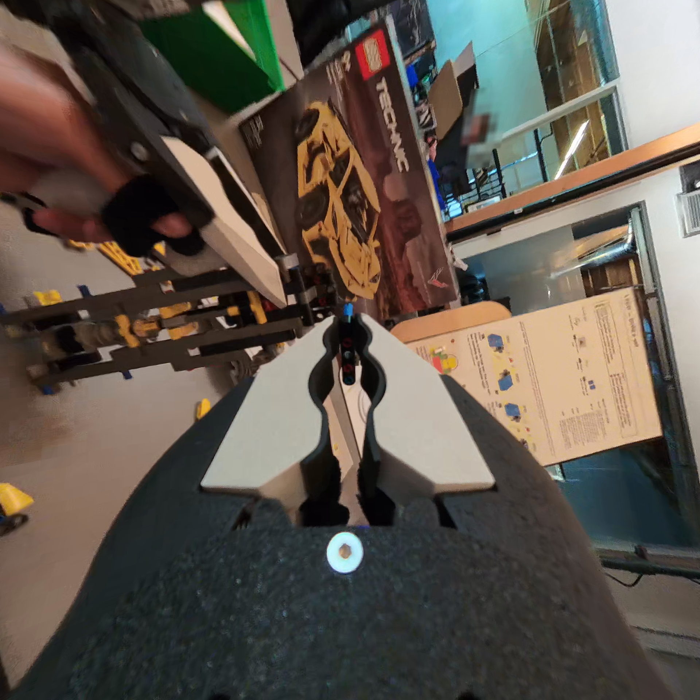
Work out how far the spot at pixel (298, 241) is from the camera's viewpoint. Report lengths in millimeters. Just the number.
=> 523
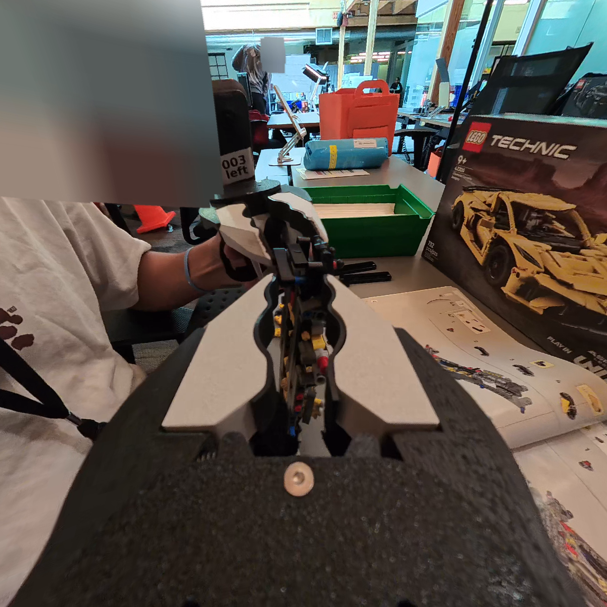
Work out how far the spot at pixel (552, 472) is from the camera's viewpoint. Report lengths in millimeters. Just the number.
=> 255
